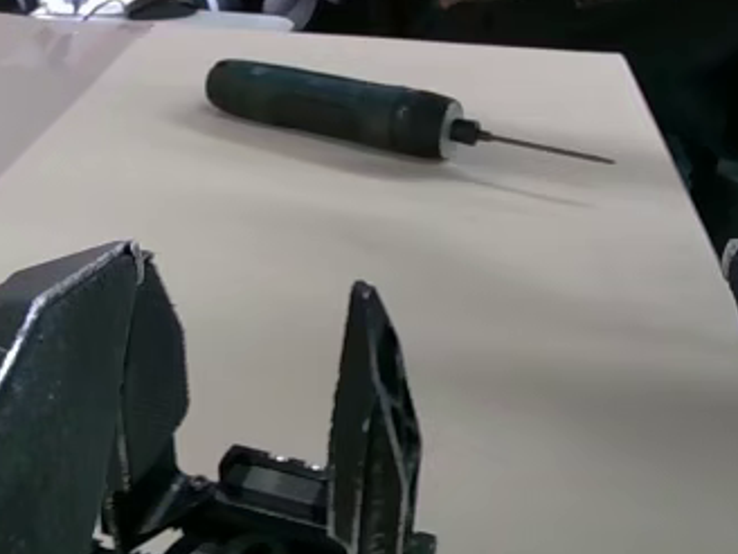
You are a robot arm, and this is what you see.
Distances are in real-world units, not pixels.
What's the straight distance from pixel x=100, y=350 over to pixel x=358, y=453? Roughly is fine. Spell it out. nine centimetres
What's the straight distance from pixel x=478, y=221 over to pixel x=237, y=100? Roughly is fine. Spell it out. nineteen centimetres
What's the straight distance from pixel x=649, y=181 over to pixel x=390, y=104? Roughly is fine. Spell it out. sixteen centimetres
